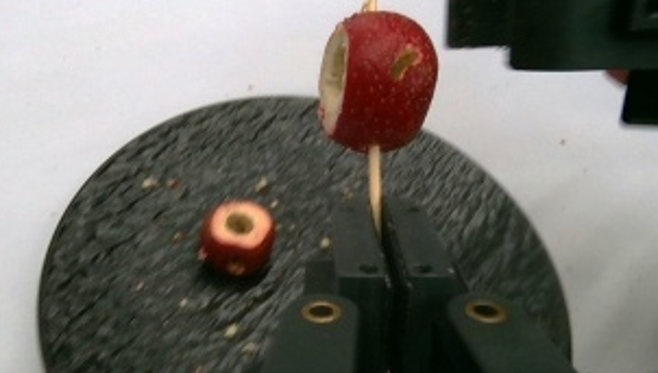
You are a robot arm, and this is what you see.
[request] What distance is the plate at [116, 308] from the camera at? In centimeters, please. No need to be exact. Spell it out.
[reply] Seventeen centimetres.
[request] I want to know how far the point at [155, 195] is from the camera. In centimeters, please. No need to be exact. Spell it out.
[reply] Twenty-one centimetres.
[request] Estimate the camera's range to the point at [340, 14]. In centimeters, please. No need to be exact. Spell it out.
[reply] Thirty-nine centimetres.
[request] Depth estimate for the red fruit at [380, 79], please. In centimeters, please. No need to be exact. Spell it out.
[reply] Nine centimetres.
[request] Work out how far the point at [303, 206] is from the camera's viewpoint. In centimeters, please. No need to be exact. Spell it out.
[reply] Twenty-three centimetres.
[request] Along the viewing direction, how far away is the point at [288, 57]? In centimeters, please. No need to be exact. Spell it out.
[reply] Thirty-three centimetres.
